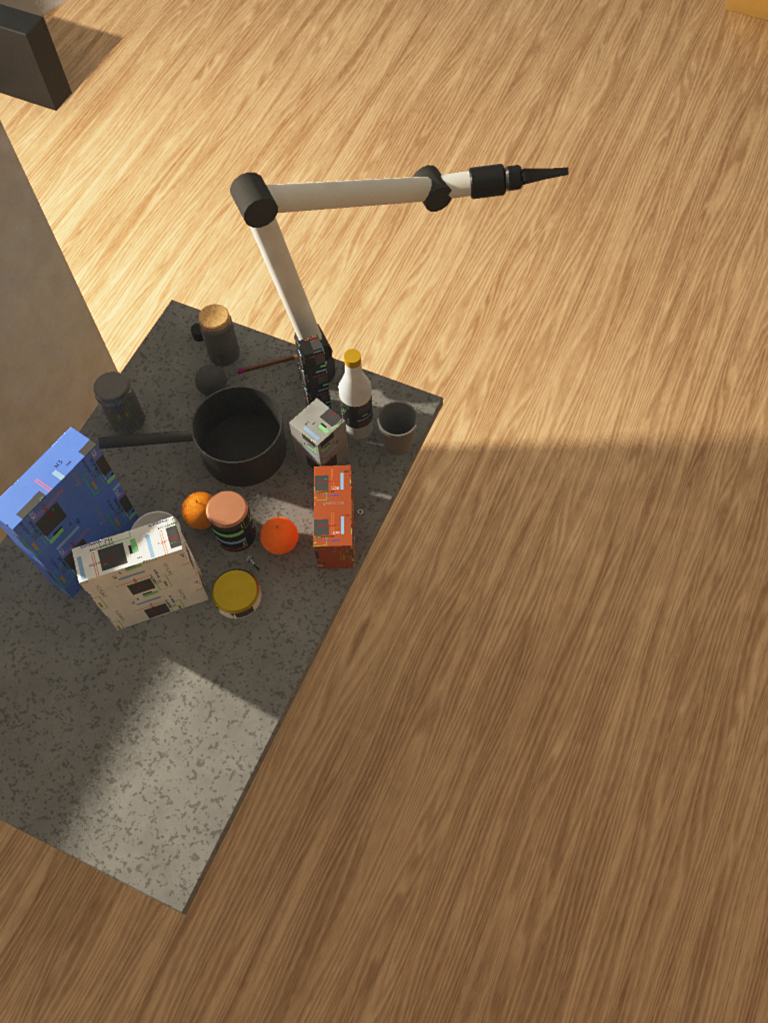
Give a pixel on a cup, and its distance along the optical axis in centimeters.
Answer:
[397,424], 179.0 centimeters

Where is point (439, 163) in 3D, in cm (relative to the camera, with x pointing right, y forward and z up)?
(20.2, 335.7, 126.7)

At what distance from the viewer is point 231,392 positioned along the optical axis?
1.766 meters

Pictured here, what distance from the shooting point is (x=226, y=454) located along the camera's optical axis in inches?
70.64

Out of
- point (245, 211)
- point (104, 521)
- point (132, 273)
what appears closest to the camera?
point (245, 211)

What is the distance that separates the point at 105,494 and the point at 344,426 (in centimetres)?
43.8

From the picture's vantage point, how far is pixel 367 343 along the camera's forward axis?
299.5 cm

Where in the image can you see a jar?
[119, 403]

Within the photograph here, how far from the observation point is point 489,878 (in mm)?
2253

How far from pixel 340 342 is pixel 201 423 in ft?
4.286

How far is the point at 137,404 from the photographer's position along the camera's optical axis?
178.2 centimetres

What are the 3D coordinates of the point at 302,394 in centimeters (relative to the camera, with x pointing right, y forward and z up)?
(-16.4, 186.0, 23.7)

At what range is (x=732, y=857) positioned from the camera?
2.264 m

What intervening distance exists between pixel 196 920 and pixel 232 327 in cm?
141.6

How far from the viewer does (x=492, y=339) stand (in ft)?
9.819

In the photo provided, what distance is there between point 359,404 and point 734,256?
200.5 centimetres

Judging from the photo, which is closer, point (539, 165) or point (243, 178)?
point (243, 178)

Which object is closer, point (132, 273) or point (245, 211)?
point (245, 211)

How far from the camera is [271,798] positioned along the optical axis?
234.9 cm
